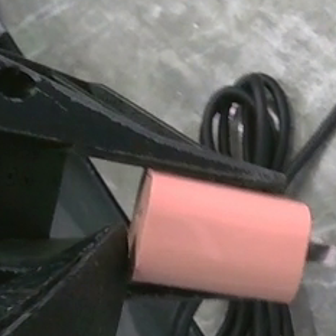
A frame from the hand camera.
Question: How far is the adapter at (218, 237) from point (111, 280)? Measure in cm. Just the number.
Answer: 2.8

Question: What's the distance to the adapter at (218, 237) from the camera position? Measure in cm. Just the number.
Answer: 13.7

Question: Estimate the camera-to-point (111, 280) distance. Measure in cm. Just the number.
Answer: 14.0

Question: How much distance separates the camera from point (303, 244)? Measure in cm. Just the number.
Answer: 14.0

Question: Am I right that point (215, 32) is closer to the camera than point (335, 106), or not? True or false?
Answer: False.

